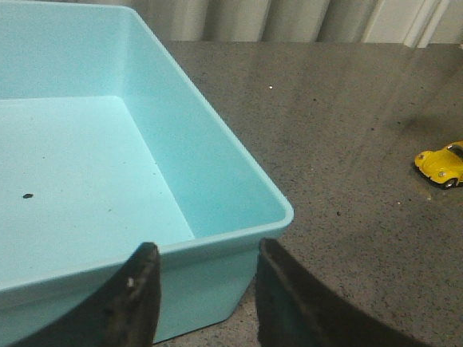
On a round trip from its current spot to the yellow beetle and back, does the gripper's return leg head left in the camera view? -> Yes.
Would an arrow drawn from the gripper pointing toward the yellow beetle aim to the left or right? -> Right.
